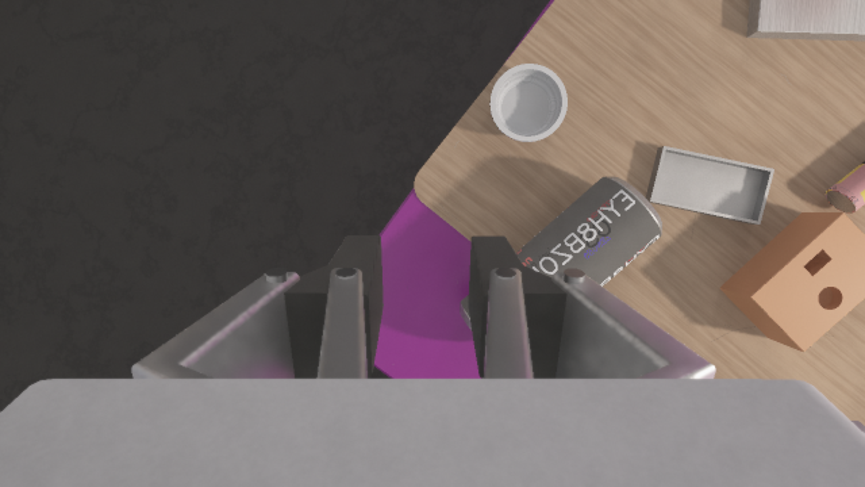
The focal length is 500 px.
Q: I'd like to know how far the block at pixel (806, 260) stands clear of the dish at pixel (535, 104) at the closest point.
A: 16.2 centimeters
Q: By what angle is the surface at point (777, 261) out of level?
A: 89 deg
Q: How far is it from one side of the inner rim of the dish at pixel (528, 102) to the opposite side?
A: 4.4 centimeters
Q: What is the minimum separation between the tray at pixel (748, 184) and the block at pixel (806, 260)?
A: 1.8 centimeters
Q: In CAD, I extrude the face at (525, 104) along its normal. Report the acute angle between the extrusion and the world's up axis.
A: 0 deg
